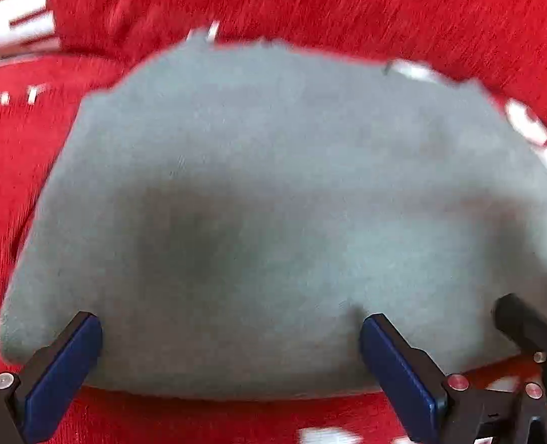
Camera distance of the spot at x=125, y=249 in mm? Digits only. -> 127
Please verify whether the lens is less than 300 millimetres from the spot at x=319, y=217. (yes/no) -> Yes.
Any idea how far the spot at x=212, y=184 is from the spot at x=75, y=33 in mm? Digits only. -> 279
Can you tell how far the spot at x=212, y=184 is from the camera in mm? Digits only. -> 151
